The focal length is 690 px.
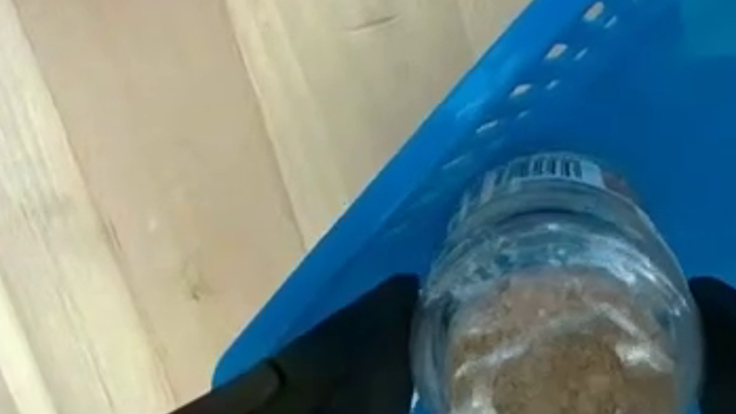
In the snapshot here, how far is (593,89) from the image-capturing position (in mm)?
125

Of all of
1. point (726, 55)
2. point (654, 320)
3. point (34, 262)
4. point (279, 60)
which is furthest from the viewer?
point (34, 262)

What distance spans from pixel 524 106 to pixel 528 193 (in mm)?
36

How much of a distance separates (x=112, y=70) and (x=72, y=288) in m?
0.056

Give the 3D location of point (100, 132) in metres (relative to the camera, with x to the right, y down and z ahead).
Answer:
(-0.058, -0.017, 0.164)

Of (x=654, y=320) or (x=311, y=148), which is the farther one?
(x=311, y=148)

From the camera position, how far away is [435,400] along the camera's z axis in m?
0.087

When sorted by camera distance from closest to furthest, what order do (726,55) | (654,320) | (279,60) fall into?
(654,320)
(726,55)
(279,60)

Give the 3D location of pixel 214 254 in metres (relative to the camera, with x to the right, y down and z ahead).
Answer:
(-0.034, 0.011, 0.165)

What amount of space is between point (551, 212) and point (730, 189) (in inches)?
2.13

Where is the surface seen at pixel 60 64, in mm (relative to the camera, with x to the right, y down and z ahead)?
(-66, -31, 162)

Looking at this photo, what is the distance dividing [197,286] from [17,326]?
0.053 meters

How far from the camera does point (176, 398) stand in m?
0.181

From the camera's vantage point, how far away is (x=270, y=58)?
0.478 ft

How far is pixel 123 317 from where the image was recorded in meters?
0.178

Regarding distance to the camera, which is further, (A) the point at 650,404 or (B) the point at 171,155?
(B) the point at 171,155

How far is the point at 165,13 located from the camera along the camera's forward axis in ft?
0.493

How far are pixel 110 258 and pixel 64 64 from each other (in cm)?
4.6

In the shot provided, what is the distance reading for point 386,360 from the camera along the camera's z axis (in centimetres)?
8.6

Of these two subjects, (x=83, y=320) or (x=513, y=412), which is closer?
(x=513, y=412)

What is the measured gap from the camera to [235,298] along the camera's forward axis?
0.167 metres

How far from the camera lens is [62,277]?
18.0cm

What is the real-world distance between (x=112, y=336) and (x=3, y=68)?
67 millimetres
